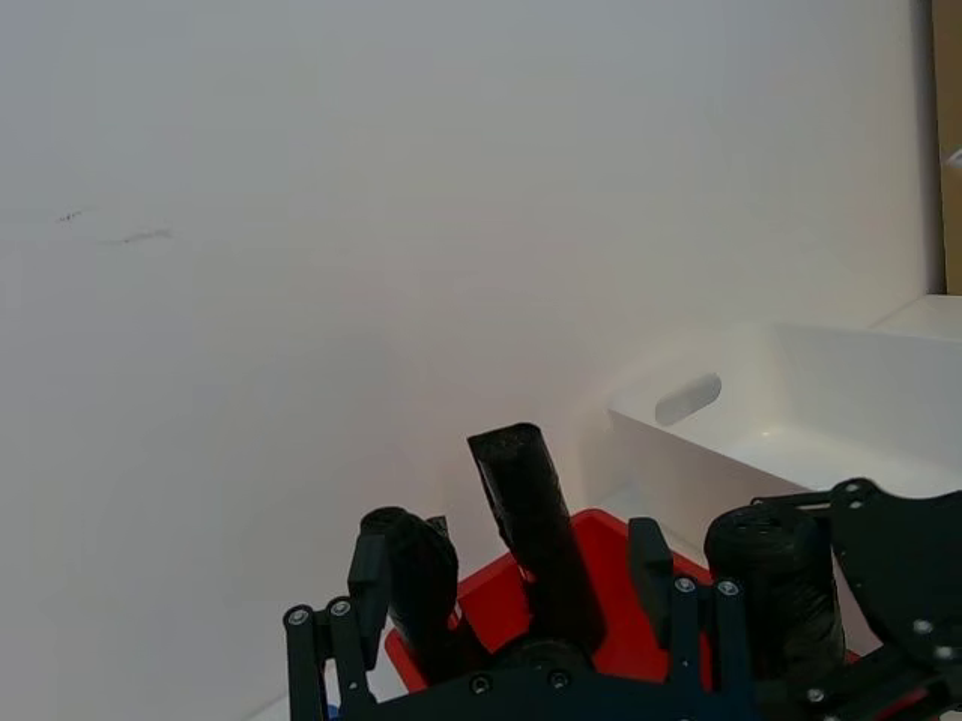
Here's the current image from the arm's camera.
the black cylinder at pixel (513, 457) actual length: 15.0 centimetres
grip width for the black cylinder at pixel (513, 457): 4.1 centimetres
